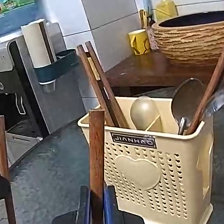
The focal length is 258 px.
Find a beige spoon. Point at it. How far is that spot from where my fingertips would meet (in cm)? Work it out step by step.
Where the fingertips would meet: pixel (97, 197), depth ~ 12.9 cm
Beige spoon: pixel (143, 110), depth ~ 30.4 cm
Ahead = object depth - fingertip depth = 30.4 - 12.9 = 17.5 cm
Right of the fingertips ~ 5.7 cm
Down from the fingertips ~ -5.6 cm
Total distance = sqrt(ahead**2 + right**2 + down**2) = sqrt(17.5**2 + 5.7**2 + (-5.6)**2) = 19.2 cm
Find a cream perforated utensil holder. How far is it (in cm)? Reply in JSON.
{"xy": [158, 174], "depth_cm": 26.1}
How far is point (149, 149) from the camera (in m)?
0.248
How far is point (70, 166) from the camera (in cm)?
51.7
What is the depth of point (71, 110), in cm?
116.3
